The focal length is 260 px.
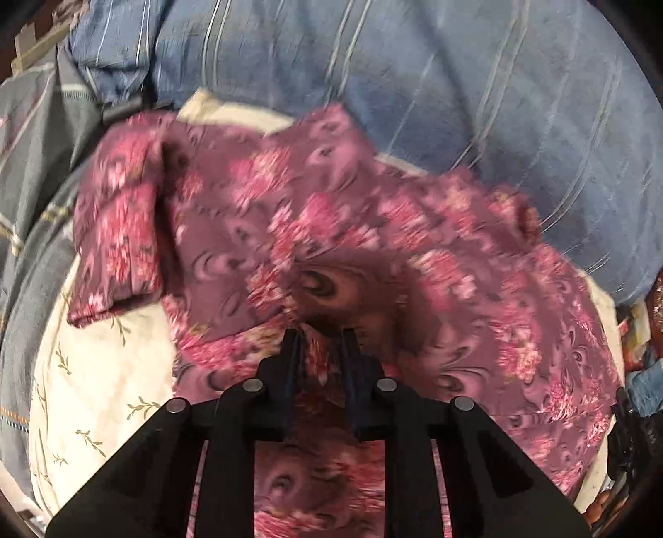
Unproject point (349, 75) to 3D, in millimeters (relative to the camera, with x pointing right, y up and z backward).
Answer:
(23, 177, -180)

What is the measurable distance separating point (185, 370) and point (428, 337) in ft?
0.422

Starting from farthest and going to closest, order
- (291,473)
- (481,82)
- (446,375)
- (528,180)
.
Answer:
1. (528,180)
2. (481,82)
3. (446,375)
4. (291,473)

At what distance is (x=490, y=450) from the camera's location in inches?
1.74

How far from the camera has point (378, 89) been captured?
18.6 cm

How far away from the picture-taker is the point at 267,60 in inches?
6.93

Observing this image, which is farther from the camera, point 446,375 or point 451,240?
point 451,240

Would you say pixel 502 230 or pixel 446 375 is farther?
pixel 502 230

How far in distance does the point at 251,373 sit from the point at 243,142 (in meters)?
0.156

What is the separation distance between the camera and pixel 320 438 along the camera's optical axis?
0.339 ft

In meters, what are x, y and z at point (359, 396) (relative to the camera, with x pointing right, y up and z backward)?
(0.011, -0.039, -0.072)

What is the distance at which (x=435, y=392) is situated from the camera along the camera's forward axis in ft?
0.384

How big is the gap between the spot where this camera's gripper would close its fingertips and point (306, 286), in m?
0.028

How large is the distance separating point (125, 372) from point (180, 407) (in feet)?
0.210

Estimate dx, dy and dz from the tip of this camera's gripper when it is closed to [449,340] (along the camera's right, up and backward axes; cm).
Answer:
(7.3, -0.6, -0.2)

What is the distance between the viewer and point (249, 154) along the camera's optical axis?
6.33 inches

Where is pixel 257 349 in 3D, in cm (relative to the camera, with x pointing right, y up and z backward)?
(-3.1, -3.7, -11.1)

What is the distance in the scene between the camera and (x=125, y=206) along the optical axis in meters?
0.100

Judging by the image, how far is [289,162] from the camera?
0.158m

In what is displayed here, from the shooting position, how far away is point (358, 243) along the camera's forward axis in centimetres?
15.0

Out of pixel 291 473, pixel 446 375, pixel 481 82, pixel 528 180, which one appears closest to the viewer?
pixel 291 473

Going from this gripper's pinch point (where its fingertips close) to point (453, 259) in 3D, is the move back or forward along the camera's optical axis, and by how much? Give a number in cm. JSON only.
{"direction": "forward", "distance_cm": 3.3}

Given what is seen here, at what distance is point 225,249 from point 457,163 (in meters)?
0.233

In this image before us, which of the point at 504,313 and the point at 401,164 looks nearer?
the point at 504,313

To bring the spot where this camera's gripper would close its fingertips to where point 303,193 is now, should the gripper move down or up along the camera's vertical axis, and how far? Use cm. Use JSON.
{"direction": "up", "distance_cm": 8.2}

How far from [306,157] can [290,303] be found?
0.321 feet

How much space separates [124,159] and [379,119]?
0.213 m
